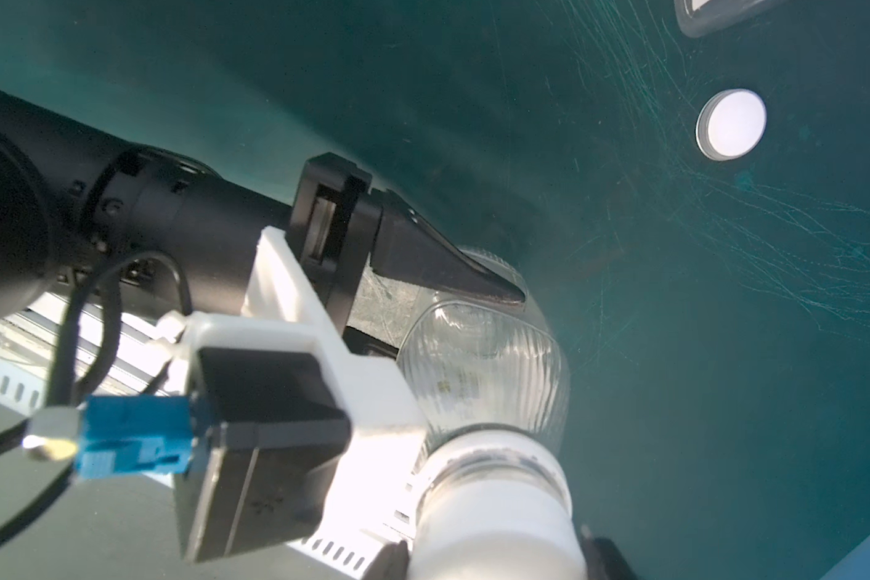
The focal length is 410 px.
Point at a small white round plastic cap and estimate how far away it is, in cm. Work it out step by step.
Location: (729, 128)
Edges: (697, 124), (765, 124)
Span in pixels = 765 − 697 = 68 px
Physical span ≈ 4.4 cm
Distance from the camera = focal length × physical span ÷ span in pixels = 410 × 4.4 ÷ 68 = 26.5 cm
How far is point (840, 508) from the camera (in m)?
0.395
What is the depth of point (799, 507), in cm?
39.3
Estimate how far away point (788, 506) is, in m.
0.392
